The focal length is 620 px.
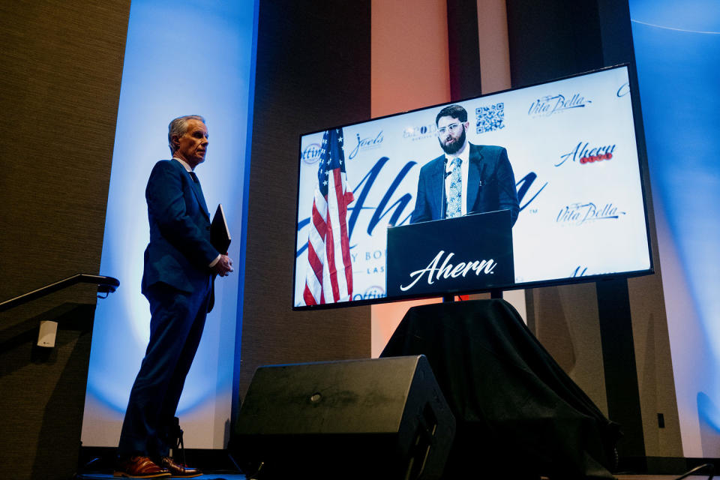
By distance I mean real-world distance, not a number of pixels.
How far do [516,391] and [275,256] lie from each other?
73.7 inches

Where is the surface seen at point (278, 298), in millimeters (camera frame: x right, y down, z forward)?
(-463, 331, 3547)

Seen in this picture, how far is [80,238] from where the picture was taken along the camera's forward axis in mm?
2426

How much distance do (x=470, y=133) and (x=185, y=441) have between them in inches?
82.6

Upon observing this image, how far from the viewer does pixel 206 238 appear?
2600 millimetres

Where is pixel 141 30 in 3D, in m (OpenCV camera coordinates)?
(-1.22, -1.17, 3.49)

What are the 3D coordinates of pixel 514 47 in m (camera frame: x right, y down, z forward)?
(1.09, -1.36, 4.41)

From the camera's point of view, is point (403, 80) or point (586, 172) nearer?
point (586, 172)

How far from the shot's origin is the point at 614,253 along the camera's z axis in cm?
262

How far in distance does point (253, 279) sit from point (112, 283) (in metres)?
1.14

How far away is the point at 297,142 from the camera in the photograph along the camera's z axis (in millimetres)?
3816

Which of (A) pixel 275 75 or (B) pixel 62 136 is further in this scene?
(A) pixel 275 75

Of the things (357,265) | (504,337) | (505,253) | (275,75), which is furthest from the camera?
(275,75)

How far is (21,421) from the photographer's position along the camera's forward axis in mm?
2176

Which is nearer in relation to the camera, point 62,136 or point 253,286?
point 62,136

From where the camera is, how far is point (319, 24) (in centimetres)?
408

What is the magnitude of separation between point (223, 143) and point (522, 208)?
1.77m

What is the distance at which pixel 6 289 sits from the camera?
2262 millimetres

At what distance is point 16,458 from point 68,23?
5.63 feet

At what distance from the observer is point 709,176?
11.4 feet

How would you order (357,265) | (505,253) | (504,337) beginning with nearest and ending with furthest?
(504,337), (505,253), (357,265)

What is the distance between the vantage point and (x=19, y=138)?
2402mm

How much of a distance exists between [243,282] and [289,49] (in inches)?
59.8
